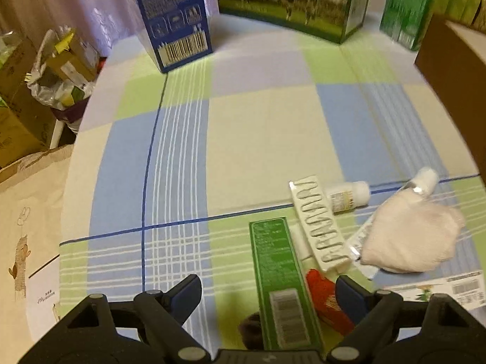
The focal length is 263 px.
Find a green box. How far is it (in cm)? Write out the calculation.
Location: (281, 274)
Edge pixels: (257, 290), (306, 283)
Apparent size = sqrt((306 - 257)**2 + (290 - 283)**2) = 49 px
Actual size ~ 3.0 cm
Distance = focal length * actual size / apparent size = 263 * 3.0 / 49 = 16.1 cm
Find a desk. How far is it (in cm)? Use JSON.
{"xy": [261, 134], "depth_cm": 29.8}
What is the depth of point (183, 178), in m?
0.277
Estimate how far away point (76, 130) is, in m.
0.776
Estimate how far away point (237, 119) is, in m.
0.307
